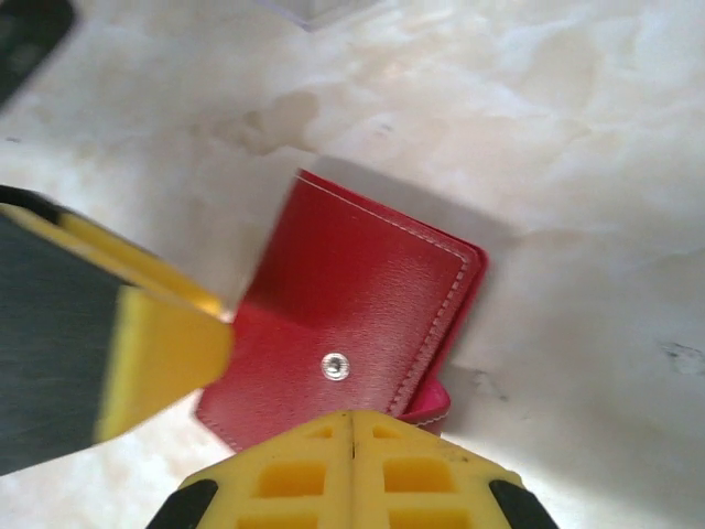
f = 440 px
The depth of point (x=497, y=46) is 5.5 inches.
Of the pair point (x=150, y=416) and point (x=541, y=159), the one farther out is point (x=541, y=159).
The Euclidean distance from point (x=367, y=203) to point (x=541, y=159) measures 2.1 inches.
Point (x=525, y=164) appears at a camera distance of 5.2 inches.
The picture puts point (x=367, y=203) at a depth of 5.5 inches.
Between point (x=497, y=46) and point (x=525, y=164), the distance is 1.6 inches.
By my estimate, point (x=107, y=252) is 5.8 inches from the camera.
